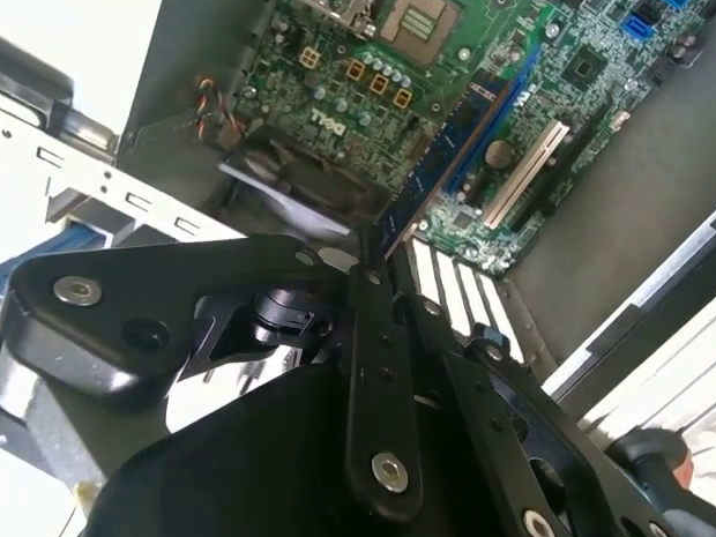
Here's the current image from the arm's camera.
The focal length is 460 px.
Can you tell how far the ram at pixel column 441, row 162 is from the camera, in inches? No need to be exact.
About 6 inches.
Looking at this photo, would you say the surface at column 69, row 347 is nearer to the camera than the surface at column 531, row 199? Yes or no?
Yes.
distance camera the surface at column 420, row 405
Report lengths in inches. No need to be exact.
About 4 inches.
